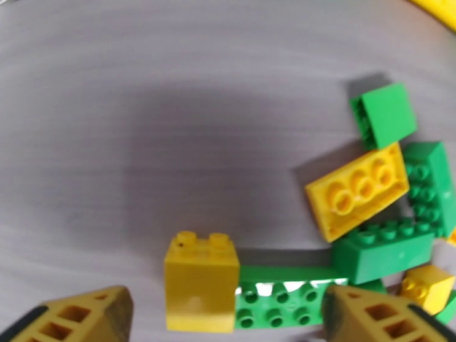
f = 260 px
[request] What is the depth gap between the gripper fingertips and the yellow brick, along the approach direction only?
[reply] 11 mm
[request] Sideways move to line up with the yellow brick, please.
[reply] 11 mm to the left
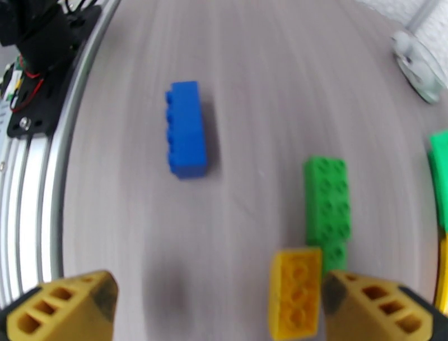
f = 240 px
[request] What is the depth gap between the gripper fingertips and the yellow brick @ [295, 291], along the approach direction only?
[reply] 24 mm
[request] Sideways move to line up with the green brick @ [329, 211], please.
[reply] 73 mm to the right
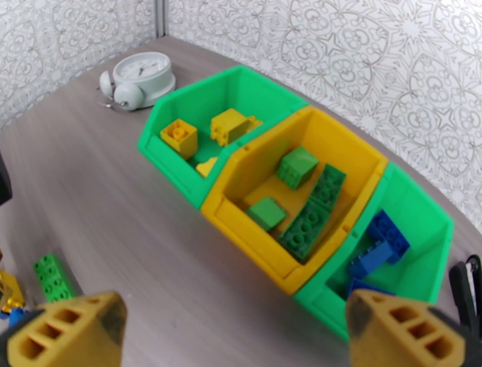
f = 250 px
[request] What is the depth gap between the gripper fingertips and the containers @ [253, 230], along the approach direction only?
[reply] 123 mm
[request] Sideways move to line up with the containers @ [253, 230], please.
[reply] 11 mm to the right
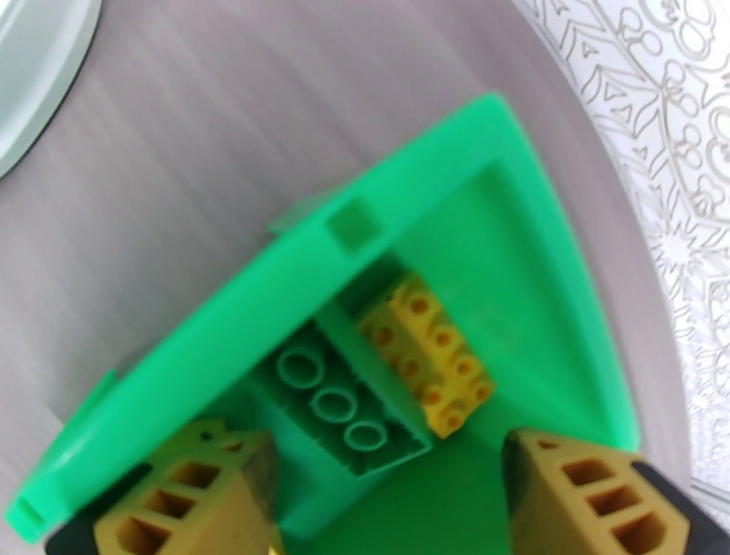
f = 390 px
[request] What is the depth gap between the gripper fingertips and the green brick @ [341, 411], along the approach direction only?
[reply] 22 mm
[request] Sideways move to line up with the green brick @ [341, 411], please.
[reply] 15 mm to the left
